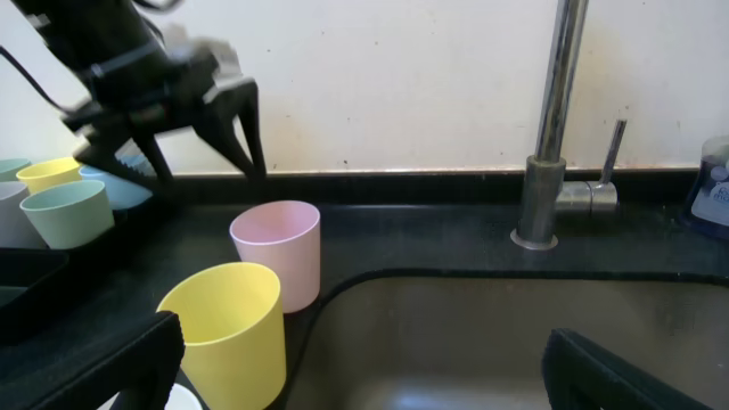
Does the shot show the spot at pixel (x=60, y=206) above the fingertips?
yes
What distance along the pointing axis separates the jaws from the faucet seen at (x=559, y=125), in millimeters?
273
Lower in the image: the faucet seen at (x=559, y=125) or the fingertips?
the fingertips
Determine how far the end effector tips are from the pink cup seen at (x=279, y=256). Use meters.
0.200
